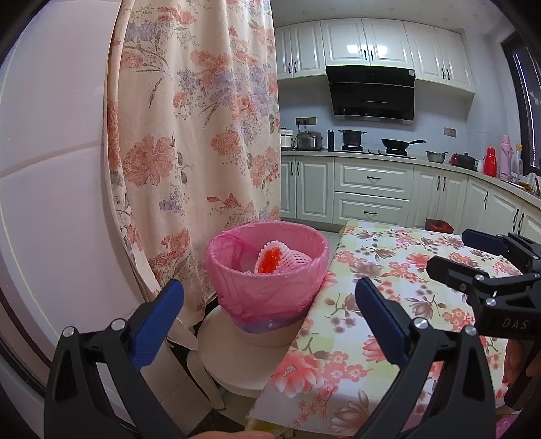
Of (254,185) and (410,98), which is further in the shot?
(410,98)

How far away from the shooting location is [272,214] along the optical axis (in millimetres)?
810

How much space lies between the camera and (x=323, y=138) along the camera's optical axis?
222.5 centimetres

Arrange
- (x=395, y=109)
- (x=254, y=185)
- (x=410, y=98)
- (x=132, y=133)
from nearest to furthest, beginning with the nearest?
(x=132, y=133) < (x=254, y=185) < (x=410, y=98) < (x=395, y=109)

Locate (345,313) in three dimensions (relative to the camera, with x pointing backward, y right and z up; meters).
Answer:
(-0.318, 0.130, -0.156)

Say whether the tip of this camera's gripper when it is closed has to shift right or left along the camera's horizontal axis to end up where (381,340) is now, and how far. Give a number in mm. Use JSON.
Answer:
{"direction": "right", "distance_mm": 52}

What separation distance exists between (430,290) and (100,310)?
0.62m

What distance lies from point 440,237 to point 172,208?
770mm

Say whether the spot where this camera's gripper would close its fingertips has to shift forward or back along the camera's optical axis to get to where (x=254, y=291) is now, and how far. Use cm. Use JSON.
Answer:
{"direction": "forward", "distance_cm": 19.0}

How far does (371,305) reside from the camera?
0.09m

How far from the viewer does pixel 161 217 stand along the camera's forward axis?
360mm

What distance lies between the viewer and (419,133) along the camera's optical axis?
1.69m

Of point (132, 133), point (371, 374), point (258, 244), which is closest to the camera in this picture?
point (371, 374)

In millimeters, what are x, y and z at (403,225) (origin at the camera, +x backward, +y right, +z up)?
(-1640, 1234, -30)

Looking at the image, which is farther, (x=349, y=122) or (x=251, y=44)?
(x=349, y=122)

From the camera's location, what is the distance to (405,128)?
5.748 ft

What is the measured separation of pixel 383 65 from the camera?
1.35 meters

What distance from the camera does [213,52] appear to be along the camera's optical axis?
395 millimetres

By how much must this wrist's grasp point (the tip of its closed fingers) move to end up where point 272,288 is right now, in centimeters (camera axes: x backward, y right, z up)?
(-18.6, 0.4, -6.9)

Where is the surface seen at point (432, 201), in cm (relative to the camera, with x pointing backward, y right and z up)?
(-143.9, 145.0, 18.4)

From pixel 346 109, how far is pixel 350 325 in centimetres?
223.7

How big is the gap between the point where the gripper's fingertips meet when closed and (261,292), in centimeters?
20.5

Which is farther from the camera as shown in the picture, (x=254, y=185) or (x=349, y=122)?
(x=349, y=122)

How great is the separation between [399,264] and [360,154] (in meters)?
1.46

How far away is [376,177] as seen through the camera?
1640mm

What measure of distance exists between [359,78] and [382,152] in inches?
31.01

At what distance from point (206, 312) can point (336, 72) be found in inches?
87.38
